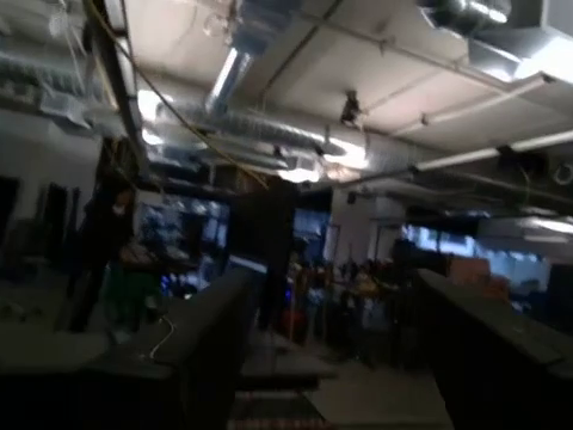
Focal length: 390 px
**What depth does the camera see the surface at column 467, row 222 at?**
around 521.9 cm

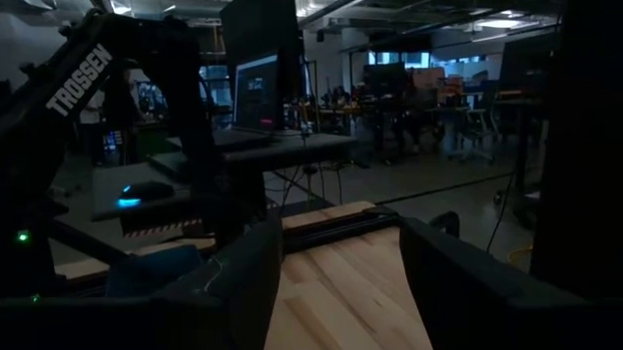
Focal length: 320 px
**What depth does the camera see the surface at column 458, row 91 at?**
around 466.3 cm

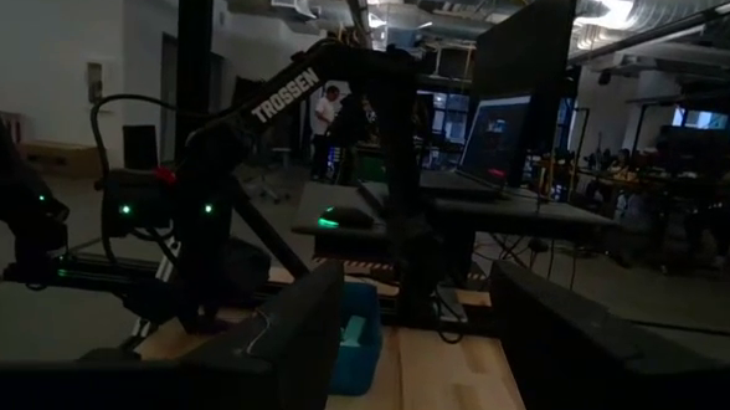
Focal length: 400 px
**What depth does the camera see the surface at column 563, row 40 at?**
around 83.4 cm

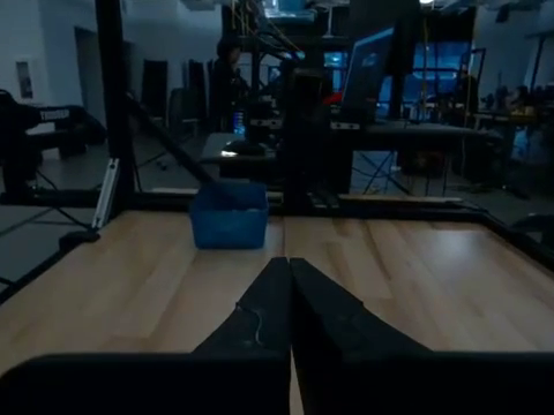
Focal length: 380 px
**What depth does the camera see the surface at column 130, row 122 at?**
around 72.1 cm

